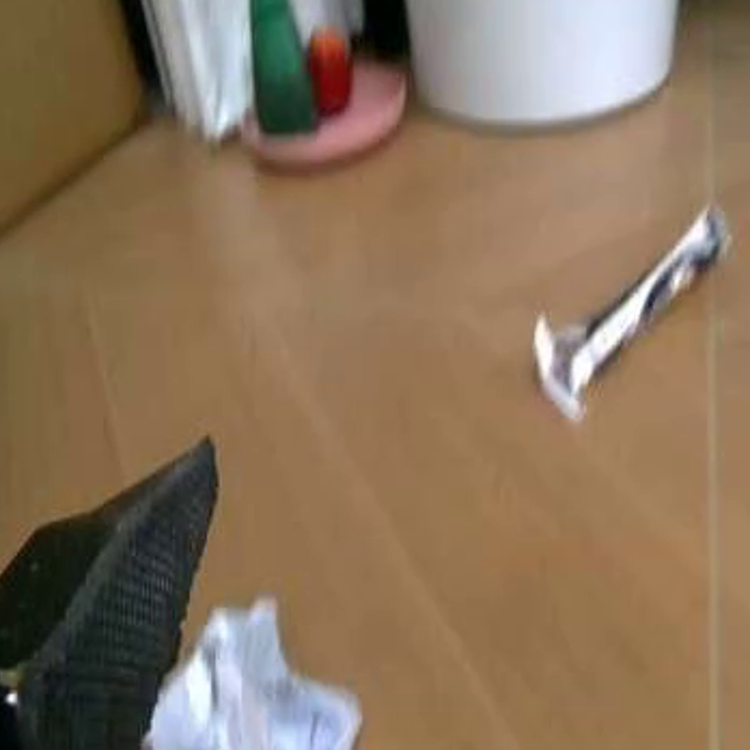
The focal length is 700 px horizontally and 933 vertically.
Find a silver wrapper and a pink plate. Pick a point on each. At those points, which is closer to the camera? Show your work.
Silver wrapper: at (570, 354), depth ~ 55.7 cm
Pink plate: at (369, 119), depth ~ 91.6 cm
Compare the depths: 55.7 < 91.6
Closer to the camera: silver wrapper
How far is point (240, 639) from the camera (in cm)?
37.4
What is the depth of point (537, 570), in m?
0.437
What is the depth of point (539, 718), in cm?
37.5
